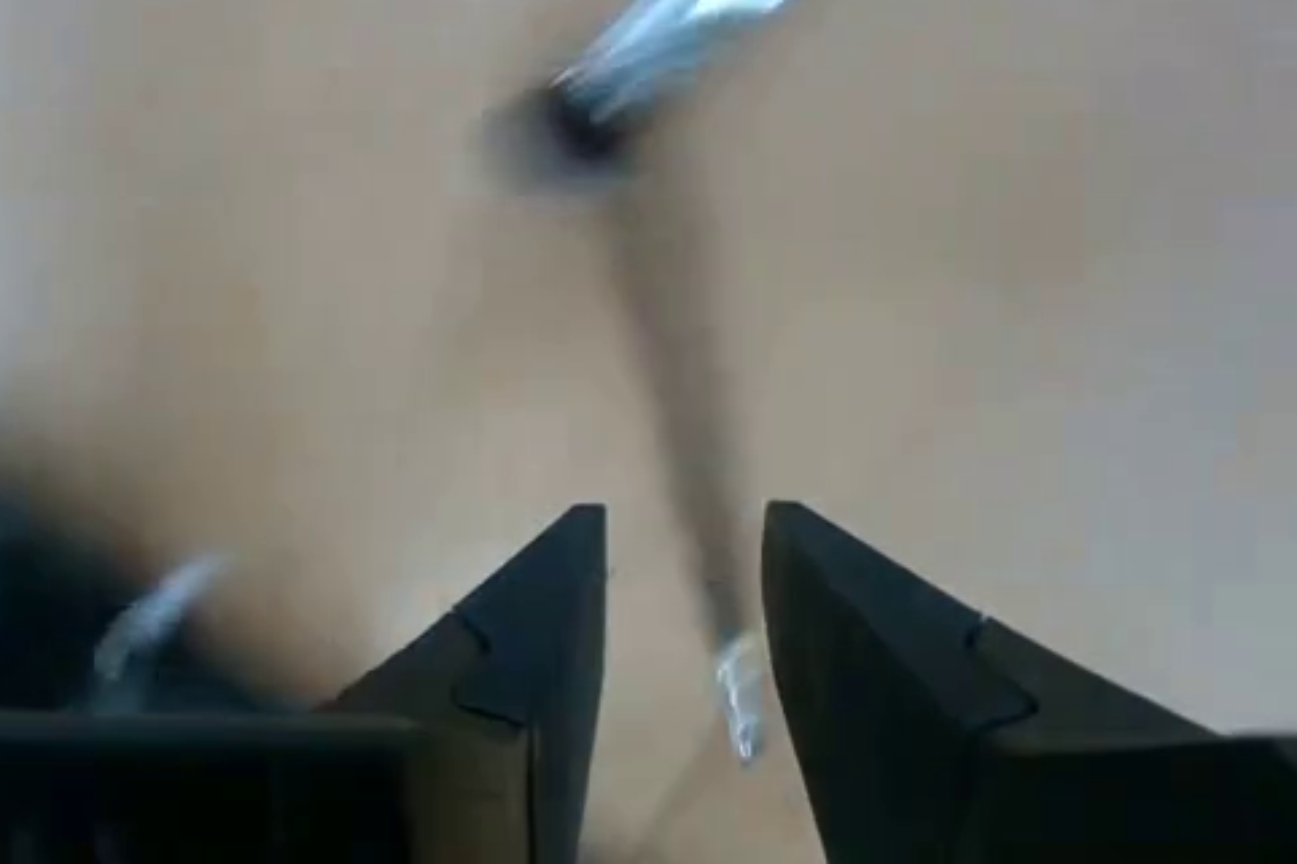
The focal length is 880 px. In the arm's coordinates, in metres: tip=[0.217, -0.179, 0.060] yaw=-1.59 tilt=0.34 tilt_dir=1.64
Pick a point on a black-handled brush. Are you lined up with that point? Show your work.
Black-handled brush: pixel (668, 356)
Spot straight below the gripper: (756, 338)
Offset right in the picture: about -0.019 m
Offset up in the picture: about -0.006 m
Picture right, in the arm's axes = (cos(yaw), sin(yaw)) = (cos(-1.59), sin(-1.59)) = (-0.019, -1.000)
Picture up, in the arm's axes = (-sin(yaw), cos(yaw)) = (1.000, -0.019)
Move = offset right * picture right + offset up * picture up = -0.019 * (-0.019, -1.000) + (-0.006) * (1.000, -0.019) = (-0.006, 0.019) m
New position = tip + move = (0.217, -0.179) + (-0.006, 0.019) = (0.211, -0.160) m
Length of the move = sqrt((-0.006)^2 + 0.019^2) = 0.01992 m
Lined up (within 0.02 m)? 0.01992 < 0.02, so yes
